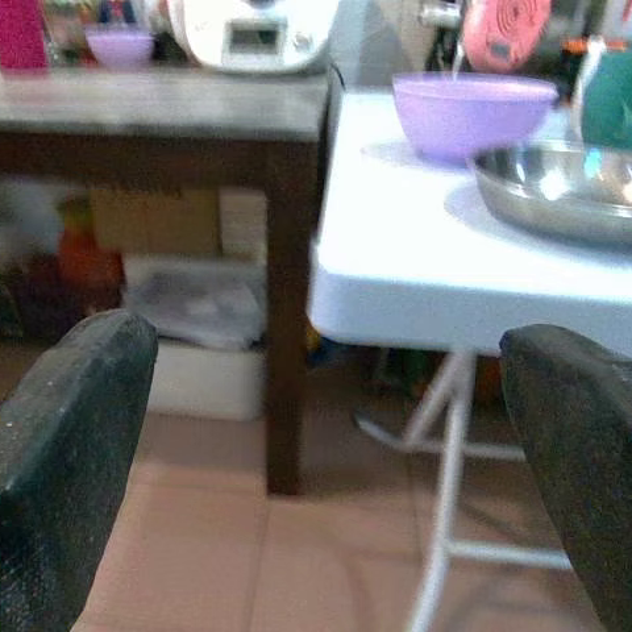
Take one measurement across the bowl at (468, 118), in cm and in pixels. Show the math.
Real size ≈ 12.2 cm
Edges: (399, 116), (541, 121)
Apparent size = √((541 - 399)² + (121 - 116)²) = 142 px
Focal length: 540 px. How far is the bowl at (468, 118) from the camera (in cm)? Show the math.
Distance from the camera = focal length × real size / apparent size = 540 × 12.2 / 142 = 46.4 cm
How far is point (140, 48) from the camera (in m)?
1.106
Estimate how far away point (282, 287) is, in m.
0.813
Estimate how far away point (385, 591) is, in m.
0.875
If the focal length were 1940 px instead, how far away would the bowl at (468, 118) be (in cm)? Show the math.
Distance from the camera = focal length × real size / apparent size = 1940 × 12.2 / 142 = 166.7 cm
